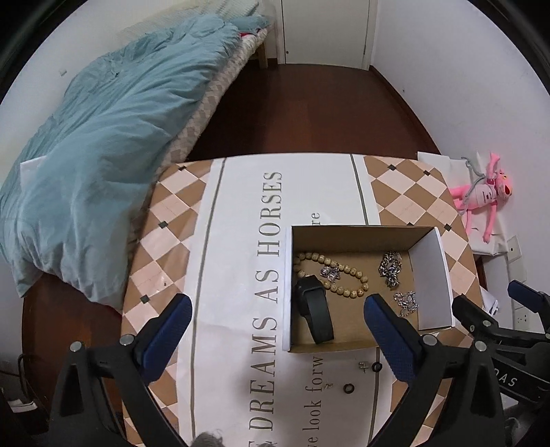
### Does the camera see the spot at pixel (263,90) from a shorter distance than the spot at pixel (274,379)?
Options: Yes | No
No

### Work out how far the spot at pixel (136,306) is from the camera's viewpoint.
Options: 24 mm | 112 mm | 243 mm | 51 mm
243 mm

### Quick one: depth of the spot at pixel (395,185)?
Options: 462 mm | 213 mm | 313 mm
313 mm

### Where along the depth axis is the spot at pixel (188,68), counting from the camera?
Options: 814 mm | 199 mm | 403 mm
403 mm

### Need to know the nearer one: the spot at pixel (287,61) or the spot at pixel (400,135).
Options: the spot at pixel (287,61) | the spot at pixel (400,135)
the spot at pixel (400,135)

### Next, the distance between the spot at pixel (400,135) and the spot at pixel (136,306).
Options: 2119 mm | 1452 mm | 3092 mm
1452 mm

